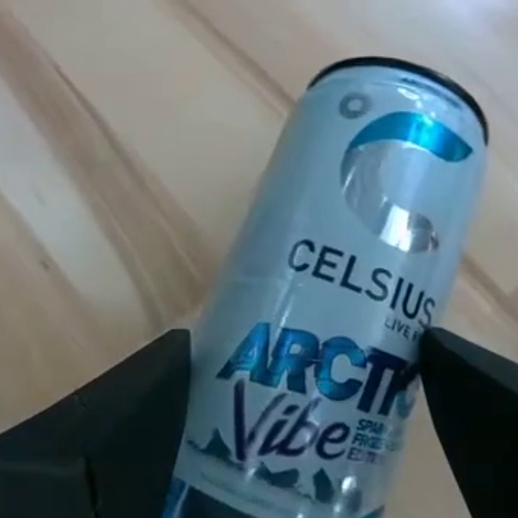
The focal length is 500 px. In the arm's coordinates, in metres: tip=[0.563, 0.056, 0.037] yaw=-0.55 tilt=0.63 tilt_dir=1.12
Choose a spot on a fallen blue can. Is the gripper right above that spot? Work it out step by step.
Fallen blue can: pixel (349, 290)
Spot straight below the gripper: (317, 354)
Gap right in the image ≈ 0.006 m
Gap up in the image ≈ 0.011 m
Image right, in the arm's axes = (cos(yaw), sin(yaw)) = (cos(-0.55), sin(-0.55)) = (0.853, -0.523)
Image up, in the arm's axes = (-sin(yaw), cos(yaw)) = (0.523, 0.853)
Move = gap right × image right + gap up × image up = 0.006 × (0.853, -0.523) + 0.011 × (0.523, 0.853) = (0.011, 0.006) m
New position = tip + move = (0.563, 0.056) + (0.011, 0.006) = (0.574, 0.062) m
Distance to move = √(0.011² + 0.006²) = 0.013 m
Lined up (within 0.02 m)? 0.013 < 0.02, so yes
